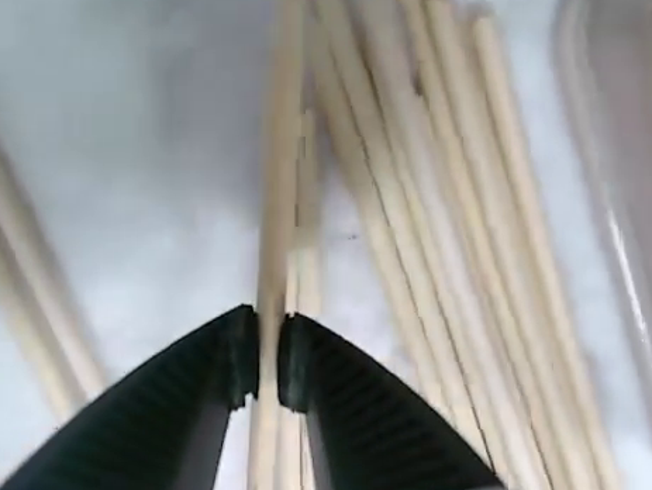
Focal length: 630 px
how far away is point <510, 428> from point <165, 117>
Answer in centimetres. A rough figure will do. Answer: 11cm.
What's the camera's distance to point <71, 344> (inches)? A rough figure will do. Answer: 6in.
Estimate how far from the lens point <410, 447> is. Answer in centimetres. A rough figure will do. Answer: 9cm.
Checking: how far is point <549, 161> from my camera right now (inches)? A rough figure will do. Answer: 6in.
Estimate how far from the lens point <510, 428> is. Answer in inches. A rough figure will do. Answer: 7in.
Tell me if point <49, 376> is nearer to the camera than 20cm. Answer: Yes.
